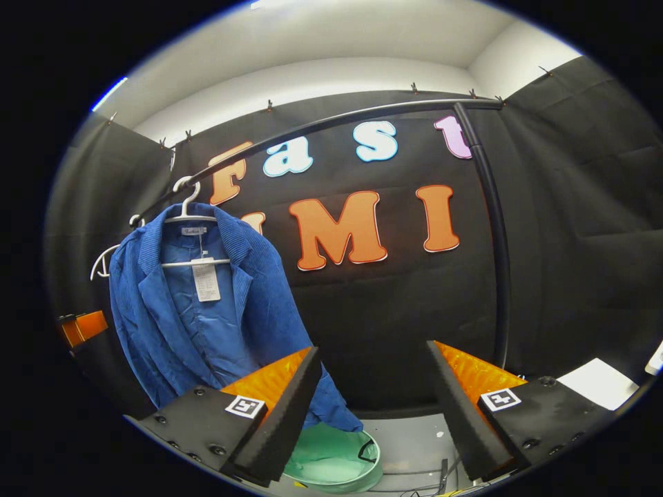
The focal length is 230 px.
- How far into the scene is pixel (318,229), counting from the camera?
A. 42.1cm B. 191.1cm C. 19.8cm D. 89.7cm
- D
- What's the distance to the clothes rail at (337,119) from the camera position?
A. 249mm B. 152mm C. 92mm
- A
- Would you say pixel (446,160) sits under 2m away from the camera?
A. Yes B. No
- A
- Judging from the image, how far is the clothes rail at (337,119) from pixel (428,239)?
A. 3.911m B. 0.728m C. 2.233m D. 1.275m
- B
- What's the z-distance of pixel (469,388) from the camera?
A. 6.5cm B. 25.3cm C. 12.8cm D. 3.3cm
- A
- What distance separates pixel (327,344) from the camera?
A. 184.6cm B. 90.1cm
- B
